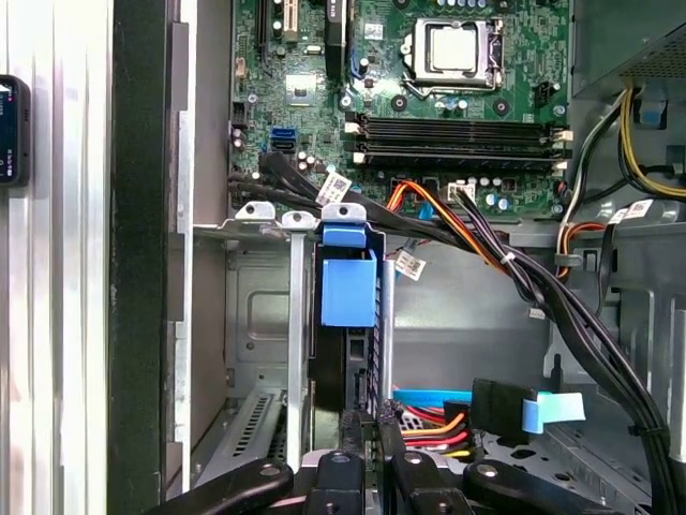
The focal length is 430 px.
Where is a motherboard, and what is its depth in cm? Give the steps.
Pixel: (440, 93)
Endpoints: (232, 109), (566, 109)
Size in pixels = 566 − 232 = 334 px
Actual size ≈ 24.3 cm
Depth = focal length × actual size ÷ size in pixels = 430 × 24.3 ÷ 334 = 31.3 cm
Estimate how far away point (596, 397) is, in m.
0.283
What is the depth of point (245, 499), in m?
0.093
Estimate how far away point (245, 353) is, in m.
0.318
